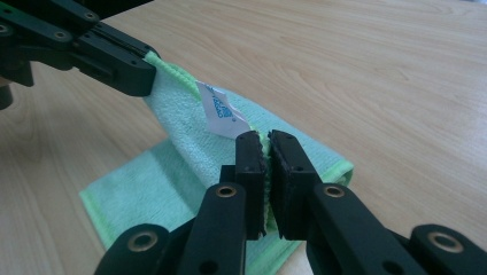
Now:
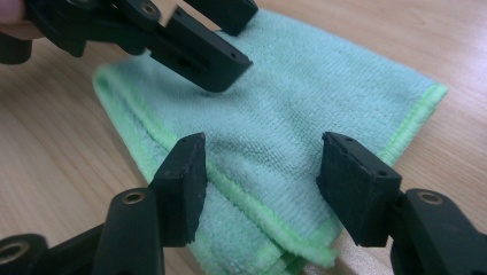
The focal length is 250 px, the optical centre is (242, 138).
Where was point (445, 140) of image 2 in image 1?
[416, 162]
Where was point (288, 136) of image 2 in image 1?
hidden
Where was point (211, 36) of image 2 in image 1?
moved
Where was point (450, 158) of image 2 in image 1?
[419, 175]
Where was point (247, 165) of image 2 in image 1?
hidden
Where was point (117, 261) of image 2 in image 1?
on the gripper
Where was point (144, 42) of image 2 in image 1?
moved
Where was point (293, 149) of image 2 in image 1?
hidden
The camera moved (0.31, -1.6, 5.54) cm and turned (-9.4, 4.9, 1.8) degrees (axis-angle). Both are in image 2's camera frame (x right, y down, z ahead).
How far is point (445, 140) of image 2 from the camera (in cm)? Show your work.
Match in image 1: (416, 162)
Lens distortion: small
With the camera's turn undone = (416, 162) rotated by (9.4, -4.9, -1.8) degrees = (386, 116)
Parallax in x = 386 - 445 = -59 px
Pixels from centre = 386 - 242 = 144 px
Depth = (focal length × move right - pixels from centre × move ahead) / parallax = (250 × 0.31 - 144 × 5.54) / (-59) = (77.5 - 797.76) / (-59) = -720.26 / (-59) = 12.2 cm
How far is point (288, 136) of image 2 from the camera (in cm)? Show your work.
Match in image 1: hidden, so can't triangulate
Estimated depth ≈ 9.9 cm
